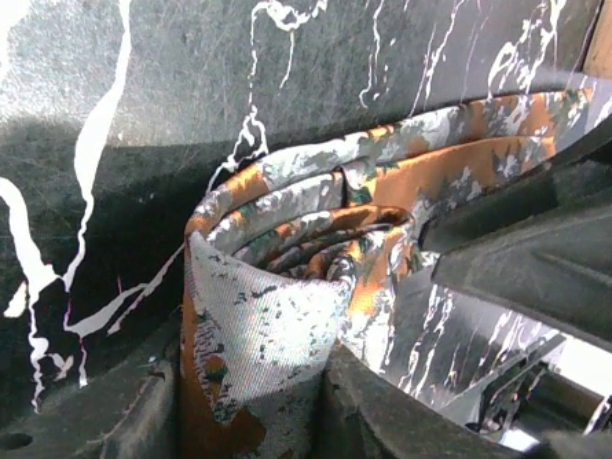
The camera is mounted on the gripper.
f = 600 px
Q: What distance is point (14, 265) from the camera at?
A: approximately 114 millimetres
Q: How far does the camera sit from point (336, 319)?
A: approximately 108 millimetres
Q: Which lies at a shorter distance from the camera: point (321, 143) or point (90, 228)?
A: point (90, 228)
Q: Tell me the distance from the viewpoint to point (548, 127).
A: approximately 327 millimetres
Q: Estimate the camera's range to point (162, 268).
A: approximately 146 millimetres
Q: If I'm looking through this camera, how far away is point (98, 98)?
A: approximately 116 millimetres
